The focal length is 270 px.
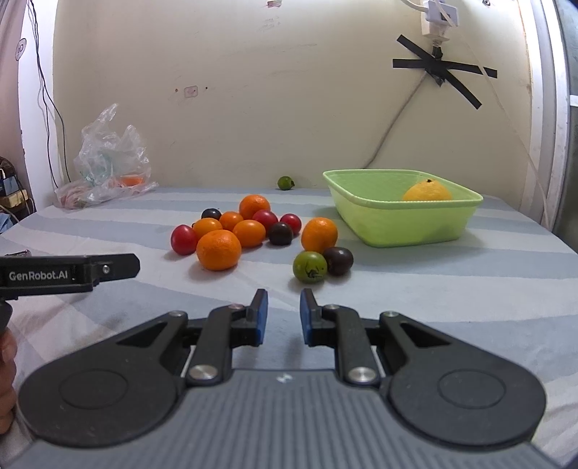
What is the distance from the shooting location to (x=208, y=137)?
53.7 cm

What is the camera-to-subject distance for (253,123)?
507 millimetres

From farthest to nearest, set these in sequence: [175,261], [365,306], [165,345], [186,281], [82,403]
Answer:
[175,261] → [186,281] → [365,306] → [165,345] → [82,403]

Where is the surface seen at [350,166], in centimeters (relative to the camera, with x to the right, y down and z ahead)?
(13.3, -12.6, 50.2)

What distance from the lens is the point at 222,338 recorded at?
73 millimetres

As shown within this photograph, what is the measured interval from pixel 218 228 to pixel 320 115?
1.047ft

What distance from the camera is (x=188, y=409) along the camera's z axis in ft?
0.142

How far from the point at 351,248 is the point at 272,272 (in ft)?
0.284

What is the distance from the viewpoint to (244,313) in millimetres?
101

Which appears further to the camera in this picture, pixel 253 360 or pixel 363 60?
pixel 363 60

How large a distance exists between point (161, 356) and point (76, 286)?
0.324 feet

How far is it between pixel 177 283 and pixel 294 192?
1.037 feet

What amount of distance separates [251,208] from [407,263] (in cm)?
18.7

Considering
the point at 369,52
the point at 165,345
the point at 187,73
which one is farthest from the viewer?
the point at 187,73

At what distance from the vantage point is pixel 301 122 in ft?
1.595

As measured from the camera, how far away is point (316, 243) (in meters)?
0.243

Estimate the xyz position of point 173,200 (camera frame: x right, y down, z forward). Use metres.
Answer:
(-0.204, -0.059, 0.477)

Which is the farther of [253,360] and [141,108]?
[141,108]

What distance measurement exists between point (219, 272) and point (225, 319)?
155mm

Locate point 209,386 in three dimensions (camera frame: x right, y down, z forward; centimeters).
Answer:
(-1.6, 3.6, 5.3)

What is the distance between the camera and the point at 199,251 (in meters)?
0.237

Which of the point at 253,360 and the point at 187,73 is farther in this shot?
the point at 187,73

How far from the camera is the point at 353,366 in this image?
0.059 meters
